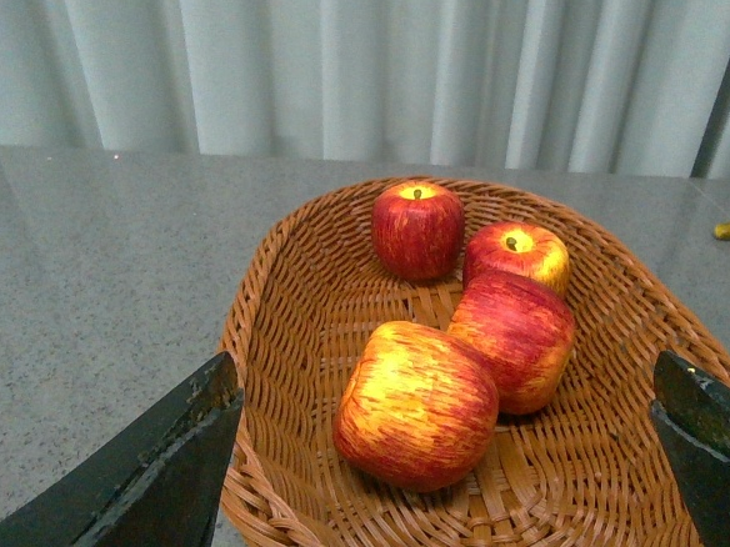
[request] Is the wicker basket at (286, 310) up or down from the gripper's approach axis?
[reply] down
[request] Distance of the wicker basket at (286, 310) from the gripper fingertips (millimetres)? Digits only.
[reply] 212
